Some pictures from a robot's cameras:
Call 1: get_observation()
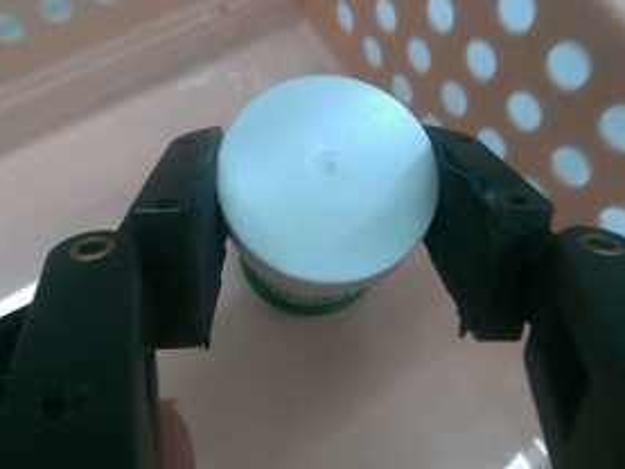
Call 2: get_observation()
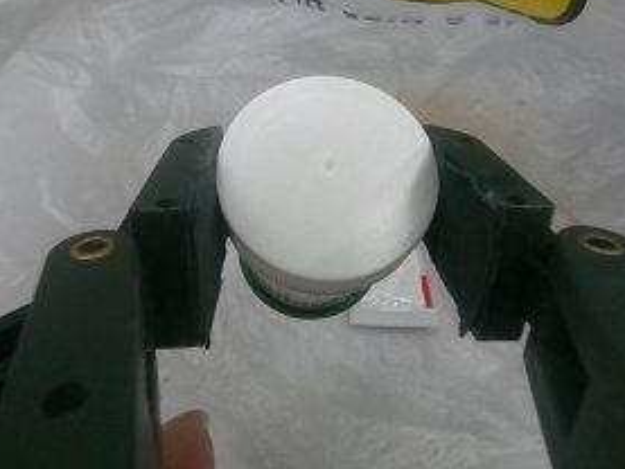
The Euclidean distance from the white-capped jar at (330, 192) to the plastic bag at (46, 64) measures 27.5 cm.
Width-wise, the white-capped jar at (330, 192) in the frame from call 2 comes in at 3.8 cm.
